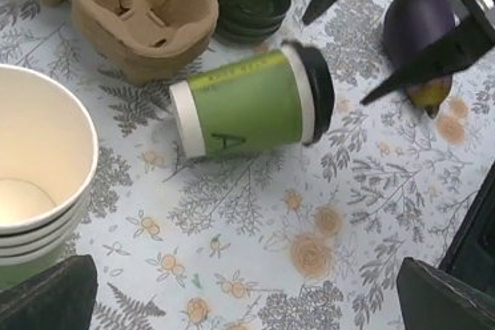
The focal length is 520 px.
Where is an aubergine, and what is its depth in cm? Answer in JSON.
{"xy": [419, 16], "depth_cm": 56.7}
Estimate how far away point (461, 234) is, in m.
0.54
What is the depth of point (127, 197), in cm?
42.5
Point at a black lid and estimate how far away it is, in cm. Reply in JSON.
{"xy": [313, 61], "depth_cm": 41.0}
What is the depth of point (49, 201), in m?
0.34
